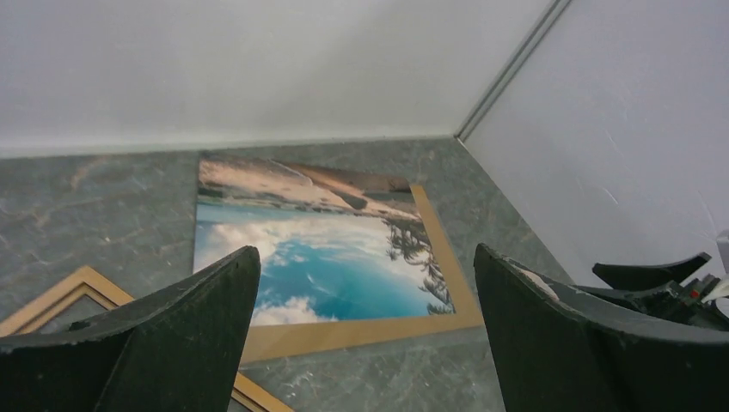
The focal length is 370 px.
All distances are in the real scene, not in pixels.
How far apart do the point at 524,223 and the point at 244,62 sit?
2.229 ft

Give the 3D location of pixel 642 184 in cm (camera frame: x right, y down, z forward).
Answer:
(52.2, -4.4, 70.6)

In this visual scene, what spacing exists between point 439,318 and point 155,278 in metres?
0.408

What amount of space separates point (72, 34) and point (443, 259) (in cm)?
61.6

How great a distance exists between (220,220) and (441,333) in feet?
1.231

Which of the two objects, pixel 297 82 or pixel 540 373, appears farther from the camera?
pixel 297 82

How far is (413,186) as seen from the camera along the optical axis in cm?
77.7

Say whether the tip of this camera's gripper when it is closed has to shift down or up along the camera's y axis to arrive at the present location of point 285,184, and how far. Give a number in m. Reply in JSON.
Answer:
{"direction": "up", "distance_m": 0.058}

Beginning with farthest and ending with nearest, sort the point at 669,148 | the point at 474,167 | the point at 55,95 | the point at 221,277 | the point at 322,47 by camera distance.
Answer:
the point at 474,167 > the point at 669,148 > the point at 322,47 > the point at 55,95 > the point at 221,277

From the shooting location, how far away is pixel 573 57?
774 mm

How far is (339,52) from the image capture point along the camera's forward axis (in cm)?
63.1

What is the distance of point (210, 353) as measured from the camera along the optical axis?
0.102 meters

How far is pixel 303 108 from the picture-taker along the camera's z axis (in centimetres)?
68.8

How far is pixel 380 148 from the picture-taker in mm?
820

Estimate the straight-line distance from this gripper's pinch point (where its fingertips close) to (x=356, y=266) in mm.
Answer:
444

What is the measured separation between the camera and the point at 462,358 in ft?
1.840

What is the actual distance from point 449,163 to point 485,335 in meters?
0.425

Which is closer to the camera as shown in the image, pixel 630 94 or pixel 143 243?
pixel 143 243

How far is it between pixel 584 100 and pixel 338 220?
57.4cm

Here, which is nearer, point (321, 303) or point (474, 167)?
point (321, 303)

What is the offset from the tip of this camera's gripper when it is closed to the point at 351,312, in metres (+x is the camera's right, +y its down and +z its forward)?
(-0.026, 0.133, 0.382)

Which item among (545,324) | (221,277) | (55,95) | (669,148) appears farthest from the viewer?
(669,148)

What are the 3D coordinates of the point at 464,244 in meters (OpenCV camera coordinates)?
(0.185, 0.073, 0.731)

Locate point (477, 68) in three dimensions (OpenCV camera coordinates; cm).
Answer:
(24.3, -31.6, 84.0)

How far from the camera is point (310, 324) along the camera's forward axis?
49.5 centimetres

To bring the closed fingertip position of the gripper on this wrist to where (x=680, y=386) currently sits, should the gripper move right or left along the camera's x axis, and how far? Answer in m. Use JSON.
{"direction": "right", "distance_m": 0.047}

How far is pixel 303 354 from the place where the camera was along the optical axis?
47.1cm
